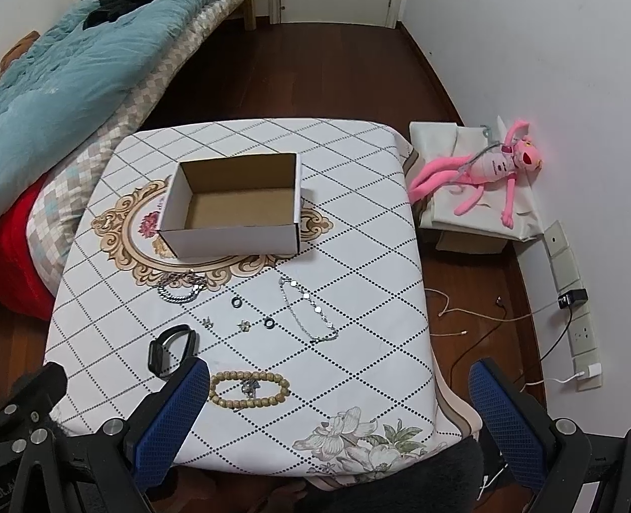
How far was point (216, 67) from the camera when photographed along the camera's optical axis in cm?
145.8

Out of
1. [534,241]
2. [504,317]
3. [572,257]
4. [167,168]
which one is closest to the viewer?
[167,168]

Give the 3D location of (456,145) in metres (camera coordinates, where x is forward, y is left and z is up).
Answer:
(0.855, -0.433, 0.352)

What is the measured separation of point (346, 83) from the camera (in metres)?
1.357

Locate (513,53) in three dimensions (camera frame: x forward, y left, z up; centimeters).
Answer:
(66.6, -60.1, 65.5)

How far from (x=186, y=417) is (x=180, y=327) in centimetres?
29.0

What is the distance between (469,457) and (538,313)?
60.5 cm

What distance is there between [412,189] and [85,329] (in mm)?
755

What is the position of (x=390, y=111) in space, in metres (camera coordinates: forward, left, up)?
(1.253, -0.324, 0.652)

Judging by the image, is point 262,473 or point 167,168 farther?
point 167,168

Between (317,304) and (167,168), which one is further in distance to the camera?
(167,168)

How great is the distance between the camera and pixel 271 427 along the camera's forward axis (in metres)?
0.304

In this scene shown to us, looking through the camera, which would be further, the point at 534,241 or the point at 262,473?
the point at 534,241

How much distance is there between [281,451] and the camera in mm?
290

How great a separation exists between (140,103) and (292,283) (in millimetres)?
633

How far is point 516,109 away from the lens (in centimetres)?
72.5

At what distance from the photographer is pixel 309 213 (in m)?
0.437

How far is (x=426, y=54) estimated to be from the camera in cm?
139.4

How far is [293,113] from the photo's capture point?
4.024 ft

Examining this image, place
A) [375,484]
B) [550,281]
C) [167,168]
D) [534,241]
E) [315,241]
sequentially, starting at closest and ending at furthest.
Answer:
[375,484] → [315,241] → [167,168] → [550,281] → [534,241]

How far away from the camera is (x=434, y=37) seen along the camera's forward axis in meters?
1.247

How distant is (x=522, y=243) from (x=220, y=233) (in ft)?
2.747

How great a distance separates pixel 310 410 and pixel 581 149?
77.5 cm
